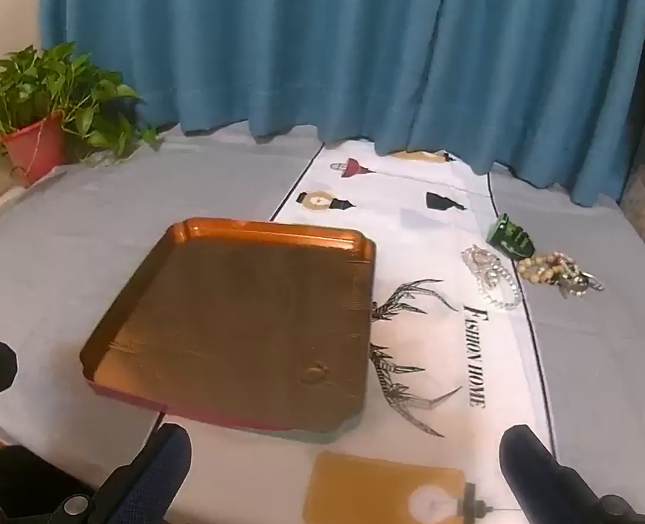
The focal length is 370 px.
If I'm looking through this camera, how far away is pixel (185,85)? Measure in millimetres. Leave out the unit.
640
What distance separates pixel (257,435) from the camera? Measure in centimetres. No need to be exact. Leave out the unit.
24
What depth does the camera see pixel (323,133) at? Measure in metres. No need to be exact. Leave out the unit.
0.65
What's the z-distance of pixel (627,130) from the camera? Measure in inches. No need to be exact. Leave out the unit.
21
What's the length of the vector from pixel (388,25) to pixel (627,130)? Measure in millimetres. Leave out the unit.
532
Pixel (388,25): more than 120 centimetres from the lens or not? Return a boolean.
false
